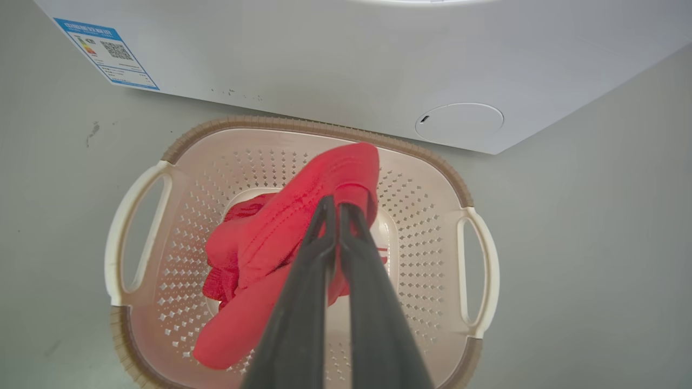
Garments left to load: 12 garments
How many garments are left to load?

There are 12 garments left to load.

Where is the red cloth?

In the basket

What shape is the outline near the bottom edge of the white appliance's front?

It is round, like a circle or oval.

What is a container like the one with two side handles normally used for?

It is normally used for holding and carrying laundry.

For this image, determine the depth of the blue-edged label at column 105, row 53. No need to be exact.

roughly 32 cm

